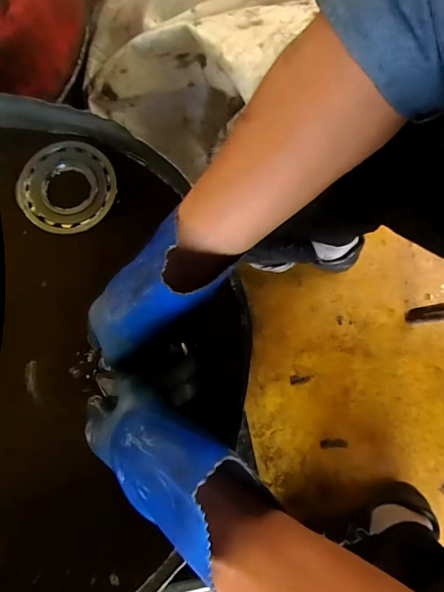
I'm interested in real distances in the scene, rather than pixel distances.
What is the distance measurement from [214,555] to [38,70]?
0.68 meters

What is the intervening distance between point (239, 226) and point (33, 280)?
0.867ft

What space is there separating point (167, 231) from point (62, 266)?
0.21m

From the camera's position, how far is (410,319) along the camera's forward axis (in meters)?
0.77

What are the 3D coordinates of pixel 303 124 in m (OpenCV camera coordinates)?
(0.052, -0.109, 0.247)

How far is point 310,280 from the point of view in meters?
0.80

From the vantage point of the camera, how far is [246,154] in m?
0.26

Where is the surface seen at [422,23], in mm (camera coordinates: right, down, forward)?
(104, -142, 201)

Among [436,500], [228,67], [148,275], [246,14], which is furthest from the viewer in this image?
[436,500]

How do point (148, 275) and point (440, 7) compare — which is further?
point (148, 275)

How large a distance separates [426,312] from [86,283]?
2.077 ft

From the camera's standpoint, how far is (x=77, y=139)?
18.61 inches

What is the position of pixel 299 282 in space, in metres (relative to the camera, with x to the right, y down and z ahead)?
(0.161, -0.028, 0.801)

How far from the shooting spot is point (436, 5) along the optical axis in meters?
0.19

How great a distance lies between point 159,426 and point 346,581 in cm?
14.3

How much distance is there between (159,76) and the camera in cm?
60.6

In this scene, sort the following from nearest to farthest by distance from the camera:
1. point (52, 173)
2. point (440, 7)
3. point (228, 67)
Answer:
1. point (440, 7)
2. point (52, 173)
3. point (228, 67)

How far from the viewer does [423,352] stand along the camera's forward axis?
2.565ft

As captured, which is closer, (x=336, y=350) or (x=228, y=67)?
(x=228, y=67)

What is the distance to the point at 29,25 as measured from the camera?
542 millimetres

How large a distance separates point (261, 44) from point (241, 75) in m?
0.06

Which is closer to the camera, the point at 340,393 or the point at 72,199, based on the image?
the point at 72,199

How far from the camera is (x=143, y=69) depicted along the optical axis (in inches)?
23.15
